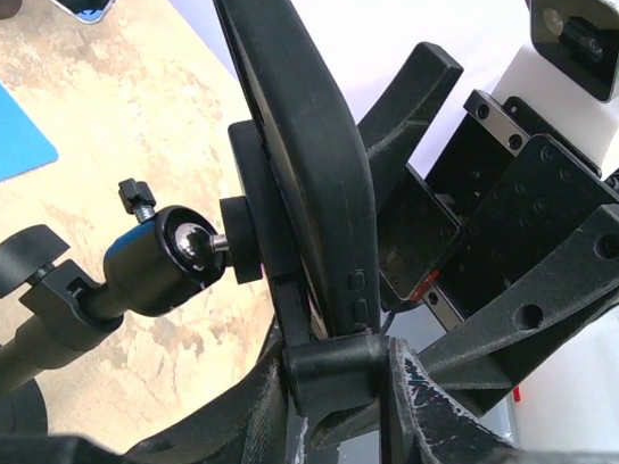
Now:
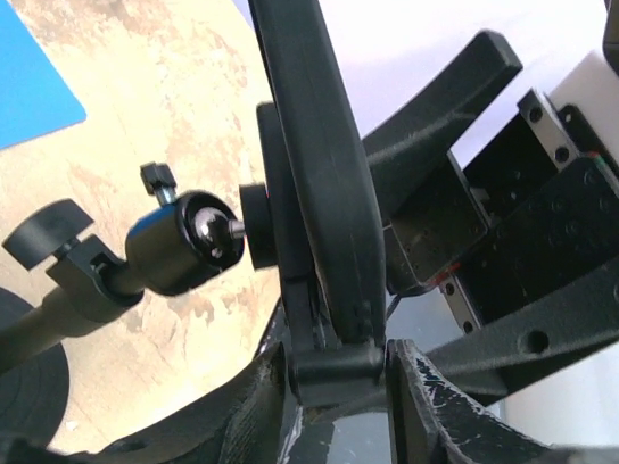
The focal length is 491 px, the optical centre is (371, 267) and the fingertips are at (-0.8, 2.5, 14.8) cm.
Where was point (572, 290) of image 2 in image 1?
[554, 258]
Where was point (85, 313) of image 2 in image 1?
[63, 341]
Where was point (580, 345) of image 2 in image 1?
[574, 309]
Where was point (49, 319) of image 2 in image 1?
[23, 351]
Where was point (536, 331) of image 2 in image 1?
[528, 305]
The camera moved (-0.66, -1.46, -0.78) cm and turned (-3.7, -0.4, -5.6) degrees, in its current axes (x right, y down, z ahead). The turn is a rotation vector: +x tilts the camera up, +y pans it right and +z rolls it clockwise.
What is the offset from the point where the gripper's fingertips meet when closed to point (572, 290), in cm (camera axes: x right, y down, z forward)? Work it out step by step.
Match in image 1: (554, 258)
Lens distortion: small
Without the rotation = (554, 258) rotated by (3.7, 0.4, 5.6) degrees = (560, 244)
Parallax in y = 244 - 290 = -46 px
Pixels from centre = 244 - 267 = -23 px
Depth = (focal length * move down - pixels from centre * move ahead) / parallax = (491 * (-1.46) - (-23) * (-0.78)) / (-46) = (-716.86 - 17.94) / (-46) = -734.8 / (-46) = 16.0 cm
Right of the camera = (x - centre x) * depth / focal length = (572 - 371) * 16.0 / 491 = 6.5 cm
Down from the camera = (y - centre y) * depth / focal length = (290 - 267) * 16.0 / 491 = 0.7 cm
Offset = (right, down, depth) - fingertips = (6.5, 0.7, 16.0) - (-0.8, 2.5, 14.8) = (7.3, -1.8, 1.2) cm
Between the fingers? no
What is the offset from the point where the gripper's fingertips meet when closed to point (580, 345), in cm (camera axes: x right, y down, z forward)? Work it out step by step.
Match in image 1: (574, 309)
Lens distortion: small
Without the rotation = (574, 309) rotated by (3.7, 0.4, 5.6) degrees = (574, 297)
Parallax in y = 297 - 345 = -48 px
Pixels from centre = 297 - 267 = 30 px
Depth = (focal length * move down - pixels from centre * move ahead) / parallax = (491 * (-1.46) - 30 * (-0.78)) / (-48) = (-716.86 - (-23.4)) / (-48) = -693.46 / (-48) = 14.4 cm
Right of the camera = (x - centre x) * depth / focal length = (580 - 371) * 14.4 / 491 = 6.1 cm
Down from the camera = (y - centre y) * depth / focal length = (345 - 267) * 14.4 / 491 = 2.3 cm
Offset = (right, down, depth) - fingertips = (6.1, 2.3, 14.4) - (-0.8, 2.5, 14.8) = (6.9, -0.2, -0.4) cm
Between the fingers? no
